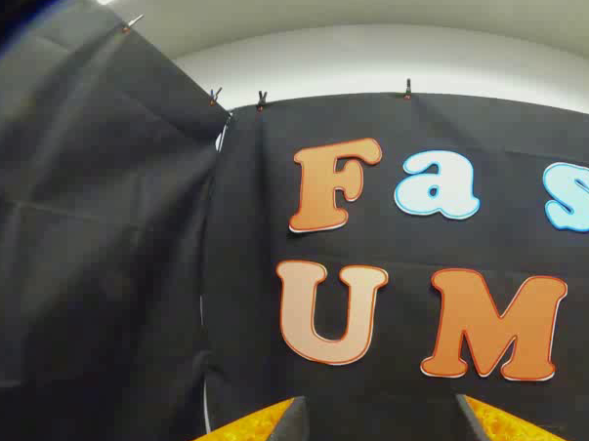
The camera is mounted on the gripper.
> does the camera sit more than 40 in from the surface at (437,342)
Nope.
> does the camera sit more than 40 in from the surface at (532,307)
Nope.
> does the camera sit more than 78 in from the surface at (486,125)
Nope.
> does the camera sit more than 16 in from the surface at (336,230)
Yep.
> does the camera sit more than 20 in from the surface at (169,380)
Yep.
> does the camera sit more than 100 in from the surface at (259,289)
Nope.
